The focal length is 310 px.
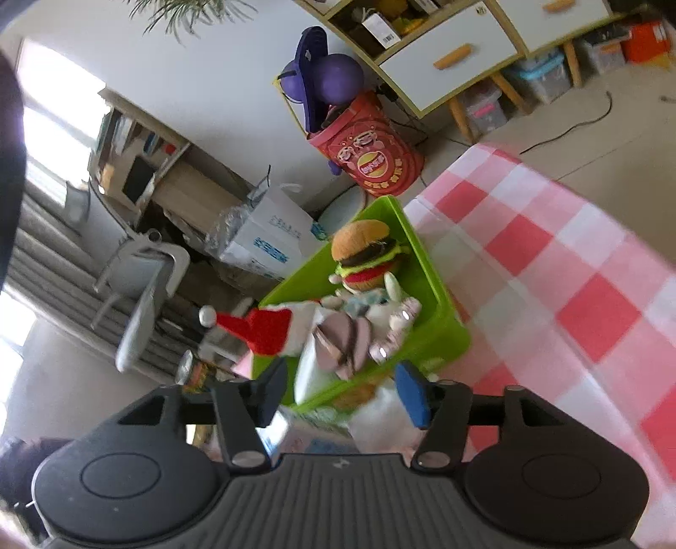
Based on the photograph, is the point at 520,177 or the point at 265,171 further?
the point at 265,171

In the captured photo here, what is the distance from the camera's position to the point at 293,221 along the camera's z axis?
113.7 cm

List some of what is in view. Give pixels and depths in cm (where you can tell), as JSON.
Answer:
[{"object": "Santa hat", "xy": [266, 334], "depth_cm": 32.3}, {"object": "red drum", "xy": [372, 161], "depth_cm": 93.7}, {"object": "cardboard box", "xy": [271, 241], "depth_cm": 110.3}, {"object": "burger plush", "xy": [363, 249], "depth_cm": 32.2}, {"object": "small white plush", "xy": [389, 313]}, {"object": "chair", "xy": [144, 279]}]

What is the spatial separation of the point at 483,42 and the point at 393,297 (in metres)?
0.781

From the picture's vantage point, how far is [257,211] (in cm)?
105.9

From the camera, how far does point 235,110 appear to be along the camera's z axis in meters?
1.031

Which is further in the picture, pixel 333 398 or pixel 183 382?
pixel 183 382

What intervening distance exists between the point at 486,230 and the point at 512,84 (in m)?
0.799

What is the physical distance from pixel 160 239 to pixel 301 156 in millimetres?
651

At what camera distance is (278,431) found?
0.212 metres

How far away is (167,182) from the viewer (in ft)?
3.686

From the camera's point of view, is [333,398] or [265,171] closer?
[333,398]

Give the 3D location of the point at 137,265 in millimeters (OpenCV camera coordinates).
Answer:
(-822, -115, 1085)

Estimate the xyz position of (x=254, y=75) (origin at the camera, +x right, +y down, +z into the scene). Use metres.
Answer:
(-0.309, -0.785, 0.905)

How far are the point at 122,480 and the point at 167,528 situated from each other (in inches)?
0.62

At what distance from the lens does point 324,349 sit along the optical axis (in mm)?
258

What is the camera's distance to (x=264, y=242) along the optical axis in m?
1.098

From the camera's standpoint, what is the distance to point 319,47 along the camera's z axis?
2.376 ft
